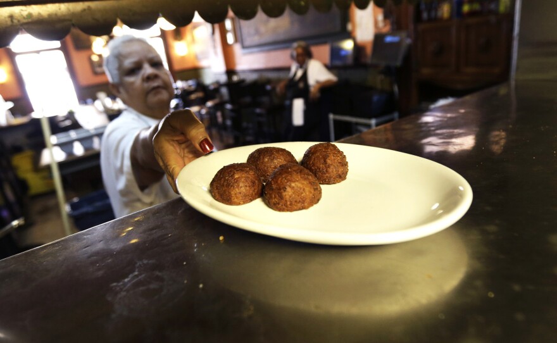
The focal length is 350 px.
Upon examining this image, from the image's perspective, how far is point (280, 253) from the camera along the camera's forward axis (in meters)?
0.60

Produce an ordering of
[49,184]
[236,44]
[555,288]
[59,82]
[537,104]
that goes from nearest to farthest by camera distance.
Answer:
[555,288], [537,104], [59,82], [49,184], [236,44]

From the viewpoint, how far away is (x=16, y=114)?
355 inches

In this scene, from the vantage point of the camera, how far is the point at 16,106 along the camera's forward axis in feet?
31.3

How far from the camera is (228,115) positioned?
8.27 metres

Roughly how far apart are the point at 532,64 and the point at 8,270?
2.63 m

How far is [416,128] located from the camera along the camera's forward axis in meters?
1.33

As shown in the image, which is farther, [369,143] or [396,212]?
[369,143]

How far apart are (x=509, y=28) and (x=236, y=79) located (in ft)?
21.2

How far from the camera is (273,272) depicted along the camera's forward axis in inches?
21.7

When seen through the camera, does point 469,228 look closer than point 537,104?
Yes

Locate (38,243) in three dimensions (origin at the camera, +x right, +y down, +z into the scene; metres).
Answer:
(-2.44, 0.74, 3.52)

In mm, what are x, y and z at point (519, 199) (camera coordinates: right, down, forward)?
(498, 58, 715)

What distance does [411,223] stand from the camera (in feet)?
1.83

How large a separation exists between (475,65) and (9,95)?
1112 cm

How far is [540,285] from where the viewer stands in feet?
1.57

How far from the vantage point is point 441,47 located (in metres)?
4.07

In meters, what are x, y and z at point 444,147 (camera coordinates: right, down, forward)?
(0.52, -0.08, 1.09)

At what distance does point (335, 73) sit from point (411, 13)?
1.45 meters

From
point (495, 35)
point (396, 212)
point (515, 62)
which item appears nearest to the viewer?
point (396, 212)

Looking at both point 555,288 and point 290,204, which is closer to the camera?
point 555,288

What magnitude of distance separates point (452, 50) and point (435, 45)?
24 cm

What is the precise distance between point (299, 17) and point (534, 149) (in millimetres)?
5661
